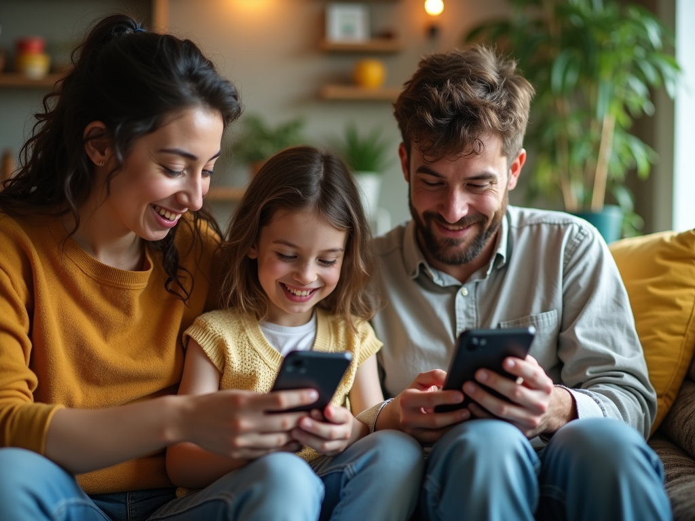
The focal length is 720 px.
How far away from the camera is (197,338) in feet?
4.74

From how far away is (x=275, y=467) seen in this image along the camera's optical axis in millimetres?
1146

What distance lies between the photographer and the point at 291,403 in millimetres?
1135

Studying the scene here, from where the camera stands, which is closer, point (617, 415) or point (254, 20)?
point (617, 415)

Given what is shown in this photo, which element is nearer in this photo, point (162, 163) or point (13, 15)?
point (162, 163)

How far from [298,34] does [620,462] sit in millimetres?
3638

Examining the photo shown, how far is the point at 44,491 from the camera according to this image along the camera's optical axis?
1071 mm

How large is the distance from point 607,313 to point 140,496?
40.9 inches

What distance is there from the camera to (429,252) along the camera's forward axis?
5.60ft

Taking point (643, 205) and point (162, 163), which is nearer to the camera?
point (162, 163)

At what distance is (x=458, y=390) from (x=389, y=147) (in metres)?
3.28

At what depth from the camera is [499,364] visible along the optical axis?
1209 mm

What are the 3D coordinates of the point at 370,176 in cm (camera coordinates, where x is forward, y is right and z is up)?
(404, 13, 47)

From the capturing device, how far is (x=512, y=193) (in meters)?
4.34

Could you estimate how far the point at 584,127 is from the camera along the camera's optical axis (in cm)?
411

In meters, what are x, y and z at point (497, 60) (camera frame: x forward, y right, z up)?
(1.77, 0.37, 0.49)

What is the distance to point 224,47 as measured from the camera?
4242 mm

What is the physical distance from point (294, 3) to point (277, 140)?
917 millimetres

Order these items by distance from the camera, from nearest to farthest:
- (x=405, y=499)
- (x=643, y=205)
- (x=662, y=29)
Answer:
(x=405, y=499) < (x=662, y=29) < (x=643, y=205)

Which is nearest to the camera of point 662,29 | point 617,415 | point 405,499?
point 405,499

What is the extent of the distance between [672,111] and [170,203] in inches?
117

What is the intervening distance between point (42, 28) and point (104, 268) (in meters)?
3.36

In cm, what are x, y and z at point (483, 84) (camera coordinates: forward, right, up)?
(161, 31, 40)
